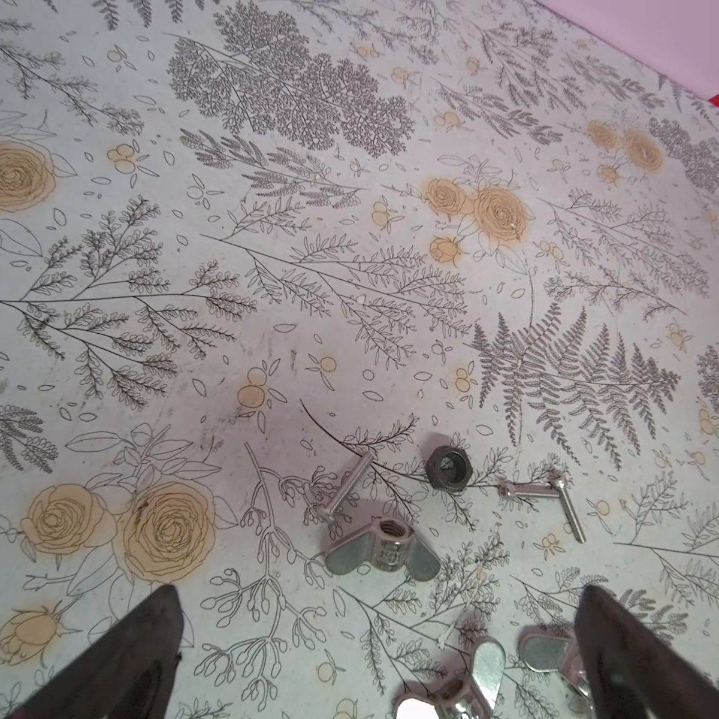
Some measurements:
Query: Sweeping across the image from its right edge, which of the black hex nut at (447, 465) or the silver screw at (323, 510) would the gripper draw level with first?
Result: The black hex nut.
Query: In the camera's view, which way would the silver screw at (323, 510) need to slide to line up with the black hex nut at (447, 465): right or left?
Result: Right.
